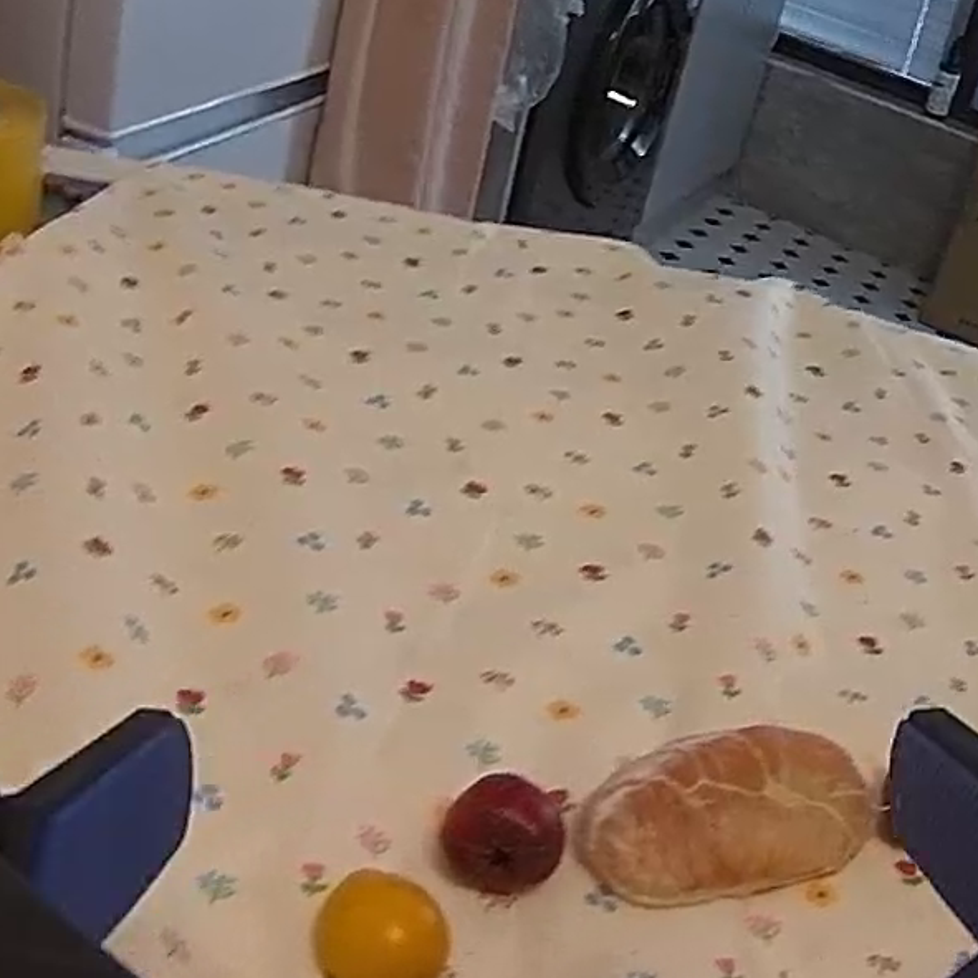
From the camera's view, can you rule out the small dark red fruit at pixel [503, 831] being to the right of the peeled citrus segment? Yes
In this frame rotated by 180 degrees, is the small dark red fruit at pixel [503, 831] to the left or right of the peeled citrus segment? Right
